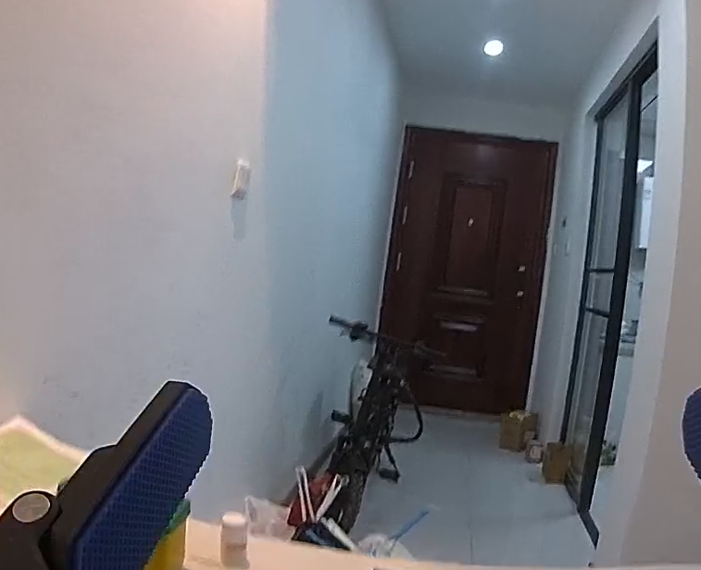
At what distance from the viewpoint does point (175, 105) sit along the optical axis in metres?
1.10

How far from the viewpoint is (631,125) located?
2421 millimetres

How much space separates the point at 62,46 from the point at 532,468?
3156 millimetres

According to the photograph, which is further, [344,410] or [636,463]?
[344,410]

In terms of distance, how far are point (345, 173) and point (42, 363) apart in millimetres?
2031

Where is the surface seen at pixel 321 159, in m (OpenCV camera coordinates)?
(-0.120, -0.491, 2.225)

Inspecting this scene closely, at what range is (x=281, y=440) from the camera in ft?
7.10

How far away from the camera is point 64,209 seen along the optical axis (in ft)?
2.72

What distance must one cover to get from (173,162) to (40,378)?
21.27 inches

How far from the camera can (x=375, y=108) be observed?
3.11 meters

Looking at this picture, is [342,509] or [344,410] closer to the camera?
[342,509]

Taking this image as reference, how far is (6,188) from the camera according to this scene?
2.267ft

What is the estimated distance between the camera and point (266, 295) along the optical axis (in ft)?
6.04

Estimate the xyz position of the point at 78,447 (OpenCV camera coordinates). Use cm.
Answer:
(-49.9, 29.9, 92.1)

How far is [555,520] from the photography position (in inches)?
94.83

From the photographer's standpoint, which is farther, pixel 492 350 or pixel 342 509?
pixel 492 350

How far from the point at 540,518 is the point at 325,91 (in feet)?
6.94

